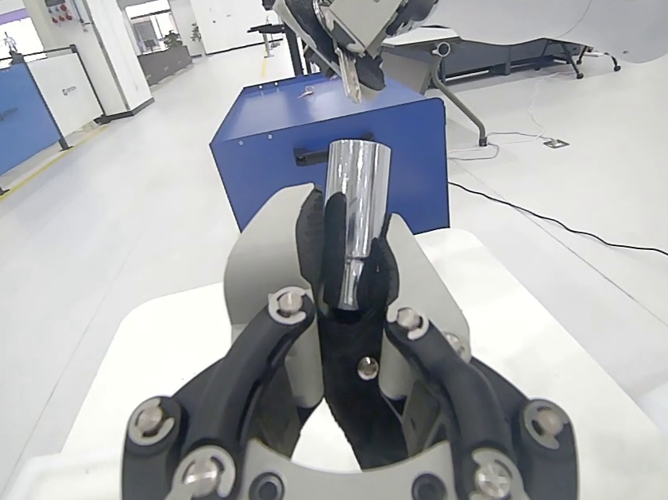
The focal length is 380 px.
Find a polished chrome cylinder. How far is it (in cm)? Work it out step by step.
Location: (359, 164)
Opposite edges: (347, 310), (360, 139)
Span in the image = sqrt((360 - 347)**2 + (310 - 139)**2) = 171 px
Real span ~ 5.3 cm
Distance = focal length * real span / span in the image = 380 * 5.3 / 171 = 11.8 cm
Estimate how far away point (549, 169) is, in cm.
221.3
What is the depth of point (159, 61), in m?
6.667
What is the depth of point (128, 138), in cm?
447.5
